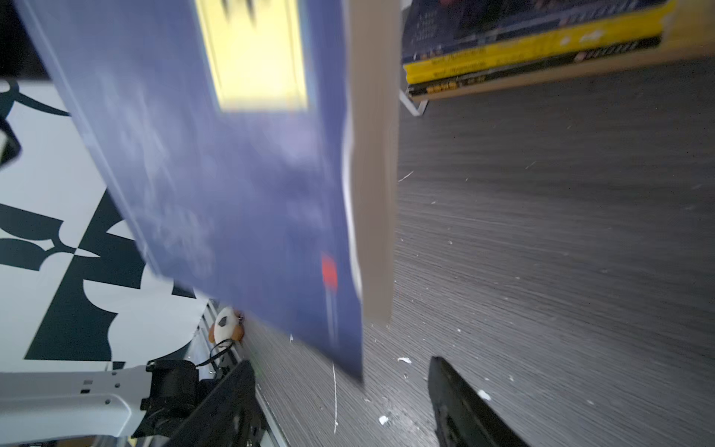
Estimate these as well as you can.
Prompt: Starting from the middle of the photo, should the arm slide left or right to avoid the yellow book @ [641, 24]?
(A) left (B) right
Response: (A) left

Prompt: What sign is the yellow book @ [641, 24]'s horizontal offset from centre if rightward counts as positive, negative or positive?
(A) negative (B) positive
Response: (B) positive

